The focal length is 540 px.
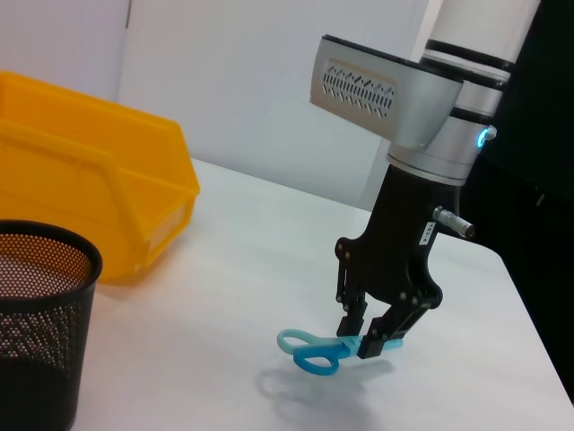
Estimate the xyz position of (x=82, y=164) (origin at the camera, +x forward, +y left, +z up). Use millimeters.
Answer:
(406, 146, 39)

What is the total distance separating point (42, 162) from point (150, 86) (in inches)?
16.34

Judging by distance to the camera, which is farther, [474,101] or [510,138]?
[510,138]

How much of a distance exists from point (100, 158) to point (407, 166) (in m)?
0.220

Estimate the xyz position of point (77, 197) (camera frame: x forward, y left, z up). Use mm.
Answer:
(419, 155, 16)

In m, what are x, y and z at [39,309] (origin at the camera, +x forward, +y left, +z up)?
(0.255, 0.112, -0.043)

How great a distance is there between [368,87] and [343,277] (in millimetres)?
145

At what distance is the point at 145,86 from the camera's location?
800 mm

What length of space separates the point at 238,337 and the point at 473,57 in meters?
0.267

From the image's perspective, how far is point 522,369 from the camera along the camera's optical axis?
50.1 centimetres

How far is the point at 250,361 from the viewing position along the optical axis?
1.352 feet

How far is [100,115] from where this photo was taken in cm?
52.1

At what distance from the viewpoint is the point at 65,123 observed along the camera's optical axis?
52.9 centimetres

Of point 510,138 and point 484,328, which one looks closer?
point 484,328

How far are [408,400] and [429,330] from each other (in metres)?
0.117

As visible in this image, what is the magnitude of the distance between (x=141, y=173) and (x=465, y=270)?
0.405m

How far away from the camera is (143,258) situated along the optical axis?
438 mm

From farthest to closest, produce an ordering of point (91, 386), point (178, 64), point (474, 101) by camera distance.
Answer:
1. point (178, 64)
2. point (91, 386)
3. point (474, 101)

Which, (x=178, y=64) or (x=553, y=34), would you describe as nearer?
(x=178, y=64)

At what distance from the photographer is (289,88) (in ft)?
2.572

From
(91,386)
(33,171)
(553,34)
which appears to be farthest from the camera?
(553,34)

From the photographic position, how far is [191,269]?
1.685 feet

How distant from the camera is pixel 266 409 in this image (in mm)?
370
